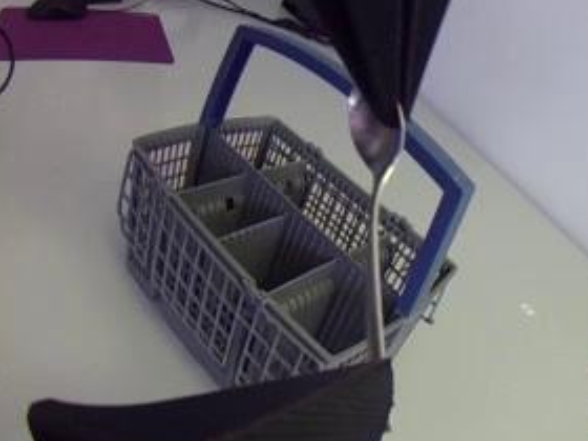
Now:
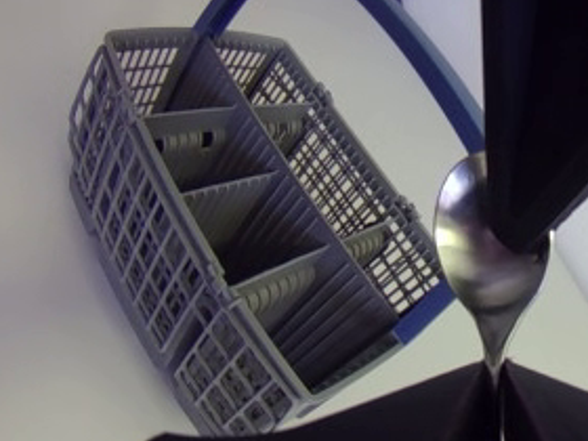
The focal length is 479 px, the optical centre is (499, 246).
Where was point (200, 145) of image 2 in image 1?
[225, 209]
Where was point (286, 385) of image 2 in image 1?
[314, 353]
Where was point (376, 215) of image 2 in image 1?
[377, 233]
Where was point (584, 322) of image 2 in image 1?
out of view
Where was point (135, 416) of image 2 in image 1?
hidden
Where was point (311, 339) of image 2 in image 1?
[342, 337]
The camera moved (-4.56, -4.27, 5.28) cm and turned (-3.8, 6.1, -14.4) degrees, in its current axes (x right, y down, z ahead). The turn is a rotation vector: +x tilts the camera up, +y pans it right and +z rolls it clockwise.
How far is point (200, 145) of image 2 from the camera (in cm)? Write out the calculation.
In image 1: (225, 209)
Lens distortion: too large to triangulate
Estimated depth ≈ 22.9 cm
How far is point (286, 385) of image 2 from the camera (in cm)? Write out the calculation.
In image 1: (314, 353)
Lens distortion: too large to triangulate
Estimated depth ≈ 16.9 cm
